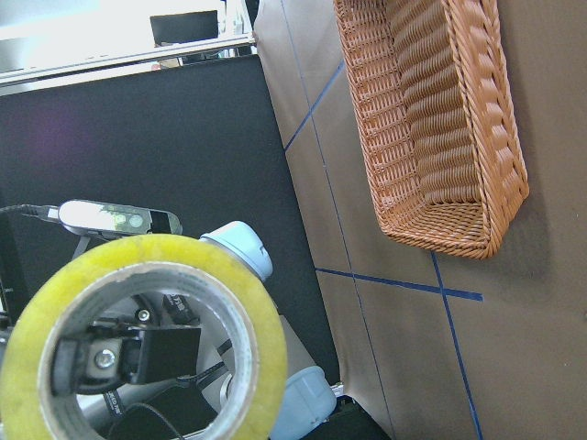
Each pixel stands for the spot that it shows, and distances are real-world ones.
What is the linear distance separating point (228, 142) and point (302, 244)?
40.6cm

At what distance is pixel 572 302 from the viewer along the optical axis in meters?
0.373

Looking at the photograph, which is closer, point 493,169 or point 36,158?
point 493,169

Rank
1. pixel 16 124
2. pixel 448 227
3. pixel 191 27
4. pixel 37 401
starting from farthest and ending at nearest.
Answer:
pixel 191 27 → pixel 16 124 → pixel 448 227 → pixel 37 401

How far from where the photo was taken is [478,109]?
0.341 meters

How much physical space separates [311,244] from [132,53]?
809 millimetres

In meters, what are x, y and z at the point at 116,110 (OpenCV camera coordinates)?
(-0.550, -0.335, 1.313)

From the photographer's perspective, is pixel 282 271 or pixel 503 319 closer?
pixel 503 319

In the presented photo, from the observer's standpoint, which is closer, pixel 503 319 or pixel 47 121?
pixel 503 319

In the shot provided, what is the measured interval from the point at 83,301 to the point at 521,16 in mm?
389

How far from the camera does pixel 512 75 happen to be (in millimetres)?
376

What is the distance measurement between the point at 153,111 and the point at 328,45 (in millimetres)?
743

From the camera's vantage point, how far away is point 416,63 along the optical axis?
1.648 ft

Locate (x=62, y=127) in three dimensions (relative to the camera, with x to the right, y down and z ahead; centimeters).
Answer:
(-70.3, -27.5, 128.4)

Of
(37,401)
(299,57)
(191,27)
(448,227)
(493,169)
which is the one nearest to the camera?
(37,401)

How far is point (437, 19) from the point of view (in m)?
0.442

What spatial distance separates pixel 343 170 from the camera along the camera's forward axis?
34.45 inches

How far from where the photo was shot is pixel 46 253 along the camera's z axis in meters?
1.251

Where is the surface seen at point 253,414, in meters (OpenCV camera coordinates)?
(-0.023, 0.108, 0.233)

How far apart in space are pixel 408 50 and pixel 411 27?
1.03 inches

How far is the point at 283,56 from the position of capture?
111.4 centimetres

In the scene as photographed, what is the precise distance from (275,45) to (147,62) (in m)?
0.435

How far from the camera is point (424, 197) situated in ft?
1.818
